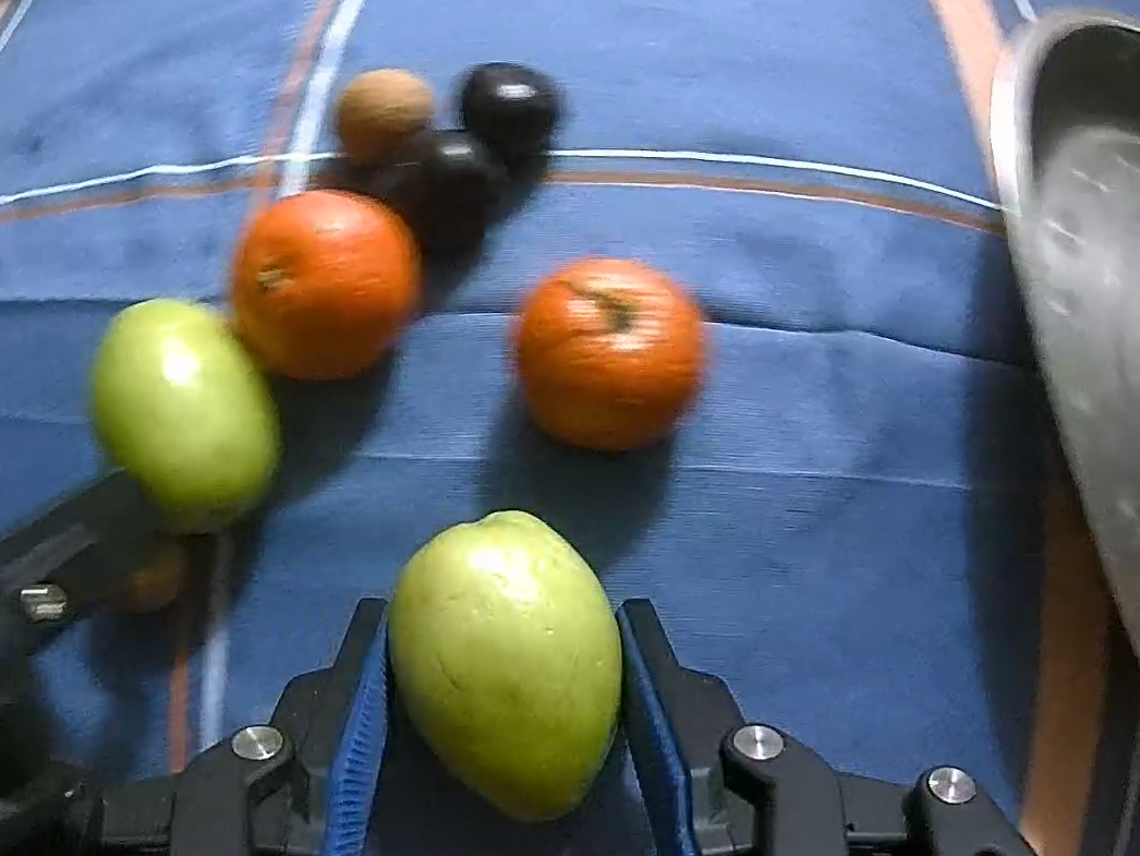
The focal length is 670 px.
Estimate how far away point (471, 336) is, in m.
0.144
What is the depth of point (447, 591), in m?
0.101
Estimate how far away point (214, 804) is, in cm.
6.5
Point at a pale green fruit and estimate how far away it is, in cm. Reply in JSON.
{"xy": [504, 639], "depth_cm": 9.6}
